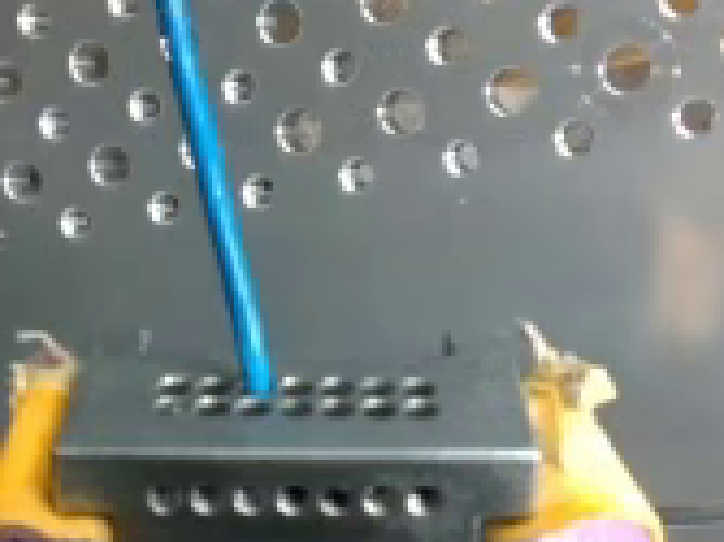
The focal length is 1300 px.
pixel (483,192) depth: 26 cm
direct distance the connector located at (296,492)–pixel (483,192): 16 cm
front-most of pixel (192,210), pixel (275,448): pixel (275,448)
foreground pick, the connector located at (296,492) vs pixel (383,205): the connector located at (296,492)
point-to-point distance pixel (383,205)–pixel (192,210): 4 cm
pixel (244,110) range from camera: 27 cm
